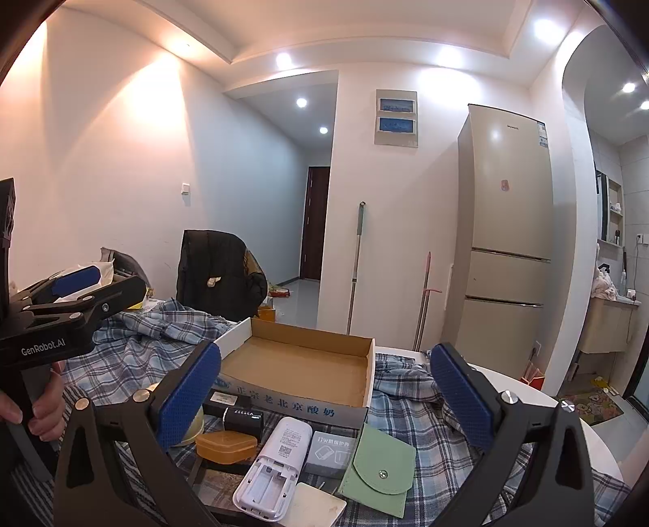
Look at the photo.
**Question:** I wonder if pixel x=355, y=143 is further away from the camera than pixel x=464, y=183.
[1] No
[2] Yes
**Answer:** [2] Yes

**Question:** How far does the camera sit from pixel x=292, y=320?
[1] 11.01 m
[2] 2.58 m
[3] 22.75 m
[4] 5.33 m
**Answer:** [2] 2.58 m

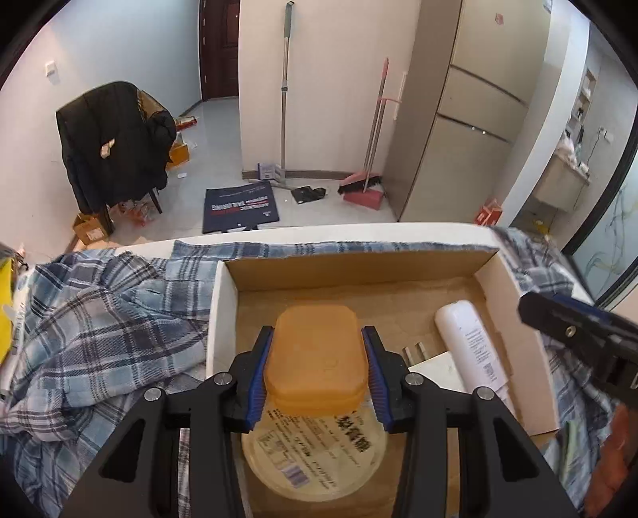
**Question:** I wonder if pixel x=193, y=320 is further away from the camera than pixel x=418, y=182.
[1] No
[2] Yes
**Answer:** [1] No

**Question:** How far does the camera sit from pixel x=155, y=412?
[1] 0.05 m
[2] 0.23 m
[3] 0.11 m
**Answer:** [1] 0.05 m

